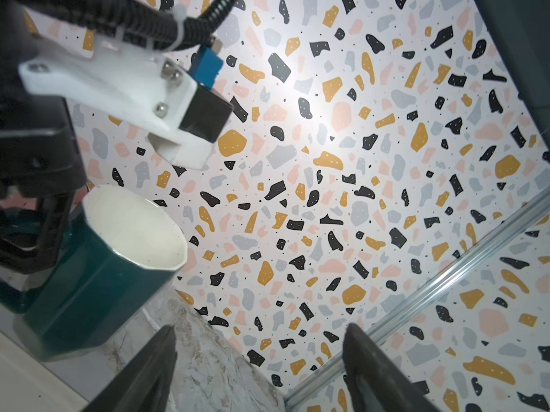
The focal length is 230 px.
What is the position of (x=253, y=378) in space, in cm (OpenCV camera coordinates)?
(-5.8, 41.8, 60.2)

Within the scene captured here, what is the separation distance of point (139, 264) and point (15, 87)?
0.319 feet

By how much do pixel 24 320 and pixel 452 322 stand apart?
0.791 meters

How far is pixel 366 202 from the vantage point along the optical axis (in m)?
0.614

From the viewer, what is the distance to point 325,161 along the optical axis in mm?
577

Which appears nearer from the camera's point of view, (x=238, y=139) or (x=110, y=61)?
(x=110, y=61)

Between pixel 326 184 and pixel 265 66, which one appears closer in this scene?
pixel 265 66

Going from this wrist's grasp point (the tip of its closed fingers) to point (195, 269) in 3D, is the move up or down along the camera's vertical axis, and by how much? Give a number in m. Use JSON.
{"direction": "down", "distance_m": 0.103}

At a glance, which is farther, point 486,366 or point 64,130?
point 486,366

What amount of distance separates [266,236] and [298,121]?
0.902 ft

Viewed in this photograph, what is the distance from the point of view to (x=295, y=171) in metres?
0.571

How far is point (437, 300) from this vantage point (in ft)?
2.182

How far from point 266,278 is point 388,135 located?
460mm

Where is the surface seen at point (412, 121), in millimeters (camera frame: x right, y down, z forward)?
(335, -197, 591)

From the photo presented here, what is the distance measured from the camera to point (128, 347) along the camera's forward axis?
0.367 metres

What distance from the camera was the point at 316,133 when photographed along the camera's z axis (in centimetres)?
55.9

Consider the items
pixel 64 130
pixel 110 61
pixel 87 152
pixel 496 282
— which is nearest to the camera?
pixel 64 130

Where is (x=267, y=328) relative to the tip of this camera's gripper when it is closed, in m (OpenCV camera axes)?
(-0.016, 0.271, 0.556)

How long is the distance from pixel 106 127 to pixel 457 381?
922mm

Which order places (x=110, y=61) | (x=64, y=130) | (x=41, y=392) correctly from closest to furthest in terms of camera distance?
(x=64, y=130) < (x=110, y=61) < (x=41, y=392)

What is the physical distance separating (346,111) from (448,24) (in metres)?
0.296

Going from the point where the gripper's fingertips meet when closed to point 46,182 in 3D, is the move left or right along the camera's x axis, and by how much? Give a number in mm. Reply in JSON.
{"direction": "left", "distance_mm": 72}

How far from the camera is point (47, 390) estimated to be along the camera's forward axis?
248 millimetres

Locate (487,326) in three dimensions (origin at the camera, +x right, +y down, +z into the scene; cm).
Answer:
(48.3, 25.7, 56.5)

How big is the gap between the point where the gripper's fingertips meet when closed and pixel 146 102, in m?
0.115

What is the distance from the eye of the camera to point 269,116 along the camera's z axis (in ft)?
1.753

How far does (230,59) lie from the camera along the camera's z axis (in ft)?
1.622
